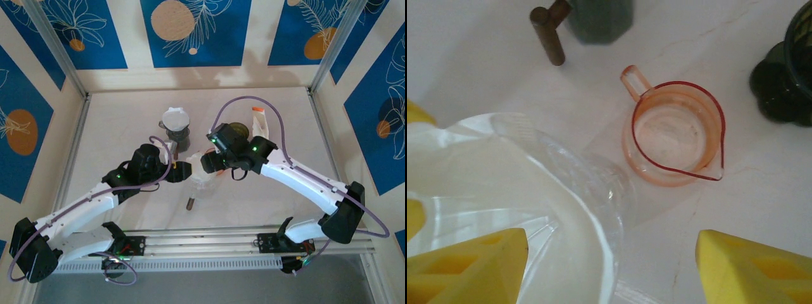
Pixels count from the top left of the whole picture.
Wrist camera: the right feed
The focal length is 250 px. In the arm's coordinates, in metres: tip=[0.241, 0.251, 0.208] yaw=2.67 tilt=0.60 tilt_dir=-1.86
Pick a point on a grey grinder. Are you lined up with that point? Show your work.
Grey grinder: at (600, 12)
Spot straight below the gripper: (631, 201)
Error right in the picture: about -0.029 m
Error up in the picture: about 0.193 m
Picture right, in the arm's axes = (cos(yaw), sin(yaw)) = (cos(2.67), sin(2.67)) = (-0.891, 0.454)
Picture up, in the arm's axes = (-sin(yaw), cos(yaw)) = (-0.454, -0.891)
Move = error right * picture right + error up * picture up = -0.029 * (-0.891, 0.454) + 0.193 * (-0.454, -0.891) = (-0.062, -0.185) m
Goal = tip + move = (0.241, 0.251) + (-0.062, -0.185) = (0.179, 0.066) m
Distance to move = sqrt((-0.062)^2 + (-0.185)^2) = 0.195 m
Lined up (within 0.02 m)? 0.195 >= 0.02, so no
